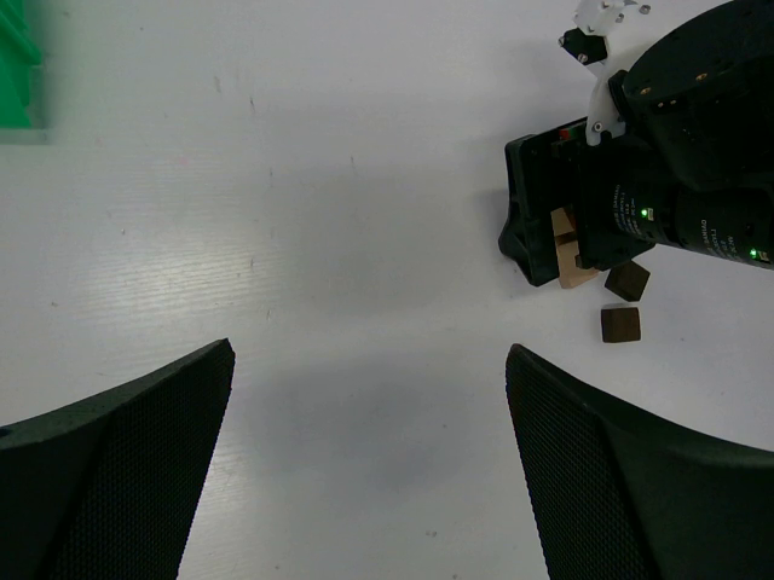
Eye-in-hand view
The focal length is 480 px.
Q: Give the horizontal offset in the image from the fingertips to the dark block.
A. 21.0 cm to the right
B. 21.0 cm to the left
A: A
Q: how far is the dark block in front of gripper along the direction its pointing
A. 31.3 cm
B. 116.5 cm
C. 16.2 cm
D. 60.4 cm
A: C
